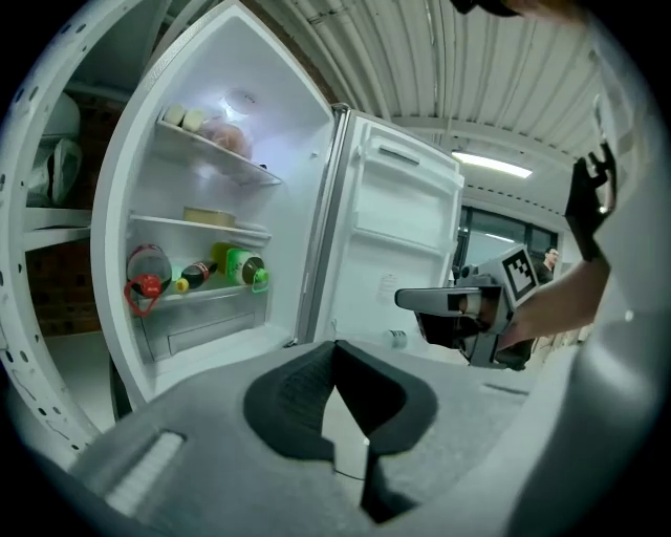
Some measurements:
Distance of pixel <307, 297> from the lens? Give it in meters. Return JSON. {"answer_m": 0.469}
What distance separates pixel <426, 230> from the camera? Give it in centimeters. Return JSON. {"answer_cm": 48.5}
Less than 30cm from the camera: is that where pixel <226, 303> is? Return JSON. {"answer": false}
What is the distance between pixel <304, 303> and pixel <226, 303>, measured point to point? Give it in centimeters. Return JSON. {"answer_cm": 22.8}
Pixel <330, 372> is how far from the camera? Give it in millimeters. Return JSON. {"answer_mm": 95}
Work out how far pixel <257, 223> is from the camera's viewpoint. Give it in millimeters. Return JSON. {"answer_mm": 555}
